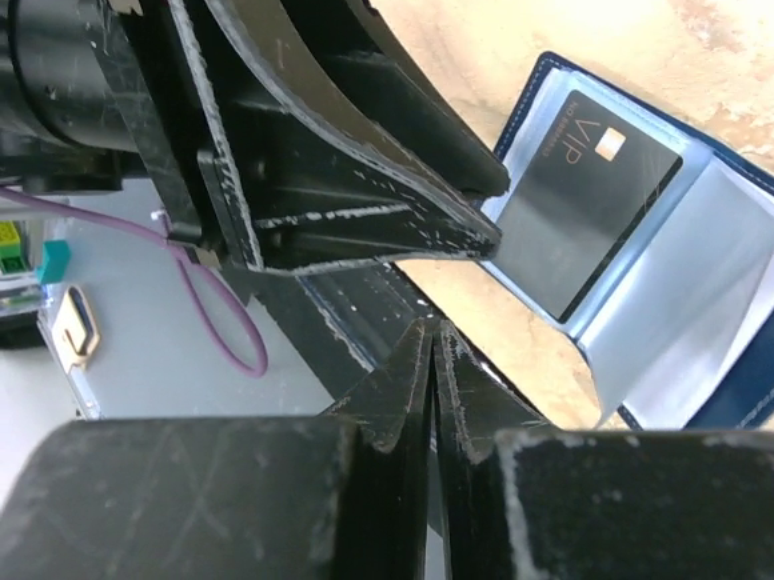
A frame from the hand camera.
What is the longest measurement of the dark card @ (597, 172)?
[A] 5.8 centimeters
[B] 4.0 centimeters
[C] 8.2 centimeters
[C]
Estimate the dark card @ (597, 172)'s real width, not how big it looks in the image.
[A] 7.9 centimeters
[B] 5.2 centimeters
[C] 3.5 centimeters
[B]
